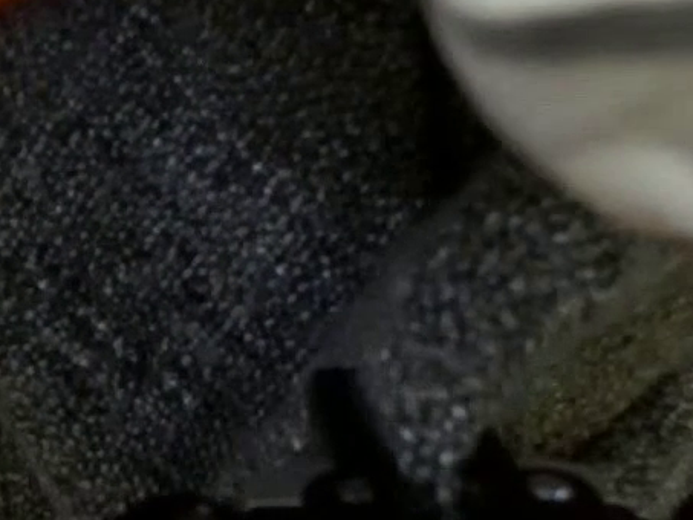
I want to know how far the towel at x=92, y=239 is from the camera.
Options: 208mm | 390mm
208mm
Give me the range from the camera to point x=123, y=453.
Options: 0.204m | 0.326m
0.204m
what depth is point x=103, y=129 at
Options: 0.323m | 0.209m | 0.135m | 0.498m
0.209m
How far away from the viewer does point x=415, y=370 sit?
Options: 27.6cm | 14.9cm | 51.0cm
14.9cm
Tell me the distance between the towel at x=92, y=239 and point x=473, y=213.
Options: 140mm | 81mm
81mm
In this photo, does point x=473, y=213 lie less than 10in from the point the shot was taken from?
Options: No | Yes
Yes
